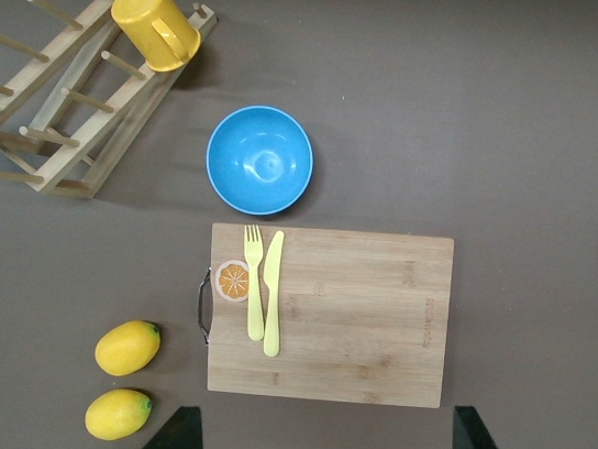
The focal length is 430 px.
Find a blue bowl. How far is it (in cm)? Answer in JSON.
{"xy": [259, 160], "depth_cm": 56.5}
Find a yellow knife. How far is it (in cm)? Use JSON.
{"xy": [273, 287], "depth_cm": 57.9}
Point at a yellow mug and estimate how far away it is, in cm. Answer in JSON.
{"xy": [153, 25], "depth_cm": 45.7}
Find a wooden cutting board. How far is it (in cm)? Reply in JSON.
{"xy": [352, 316], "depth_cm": 58.3}
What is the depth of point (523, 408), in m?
0.598
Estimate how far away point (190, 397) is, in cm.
61.2
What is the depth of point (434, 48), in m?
0.561
